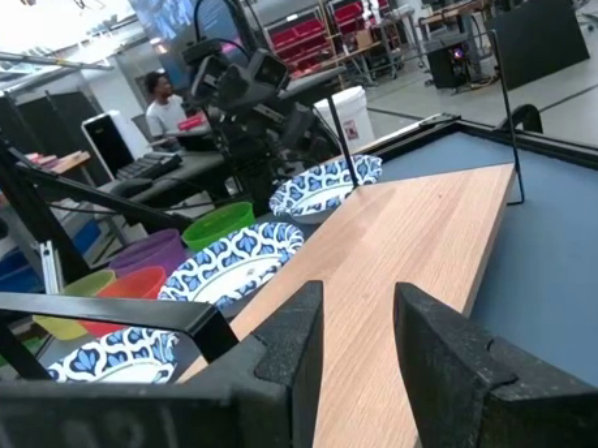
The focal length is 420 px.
Question: Give me the direct distance from the spot at (271, 305) to the spot at (192, 190).
A. 82.8 centimetres
B. 38.7 centimetres
Answer: A. 82.8 centimetres

Question: At what distance from the camera does the spot at (271, 305) appear?
A. 68.1 centimetres
B. 39.8 centimetres
C. 23.2 centimetres
D. 116.7 centimetres
Answer: B. 39.8 centimetres

Question: Range to the spot at (451, 435)?
A. 6.8 centimetres
B. 12.3 centimetres
Answer: A. 6.8 centimetres

